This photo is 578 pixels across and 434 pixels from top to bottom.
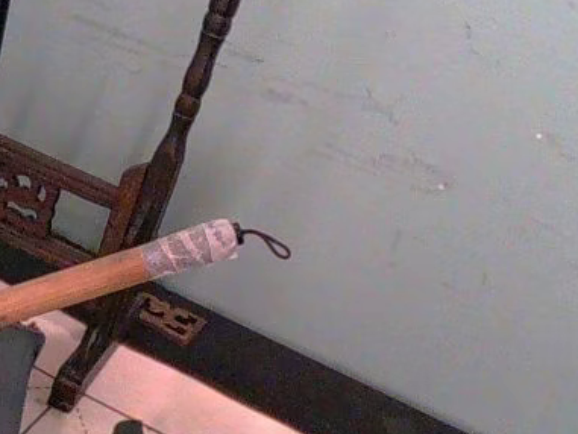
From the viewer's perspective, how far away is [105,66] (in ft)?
1.347

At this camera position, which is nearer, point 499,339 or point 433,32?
point 433,32

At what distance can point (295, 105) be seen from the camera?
0.394m

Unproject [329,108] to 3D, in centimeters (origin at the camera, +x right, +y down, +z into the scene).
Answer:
(2.6, -6.9, 39.1)

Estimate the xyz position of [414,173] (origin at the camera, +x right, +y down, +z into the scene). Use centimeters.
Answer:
(8.0, -2.7, 39.4)

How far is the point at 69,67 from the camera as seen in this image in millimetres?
416

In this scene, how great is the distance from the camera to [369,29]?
0.371 metres

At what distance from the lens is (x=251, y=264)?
43.3 cm

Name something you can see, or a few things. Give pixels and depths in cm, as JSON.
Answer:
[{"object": "calligraphy brush", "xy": [59, 292], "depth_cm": 20.4}]

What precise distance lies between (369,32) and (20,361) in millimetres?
271

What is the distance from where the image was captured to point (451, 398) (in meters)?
0.438

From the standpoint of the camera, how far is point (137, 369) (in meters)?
0.346

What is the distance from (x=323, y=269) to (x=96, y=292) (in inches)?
9.37

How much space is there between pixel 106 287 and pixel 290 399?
21.3cm

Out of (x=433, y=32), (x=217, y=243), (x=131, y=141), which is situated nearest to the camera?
(x=217, y=243)

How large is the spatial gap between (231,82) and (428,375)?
0.249m

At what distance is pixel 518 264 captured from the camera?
15.73 inches

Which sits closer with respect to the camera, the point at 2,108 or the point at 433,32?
the point at 433,32
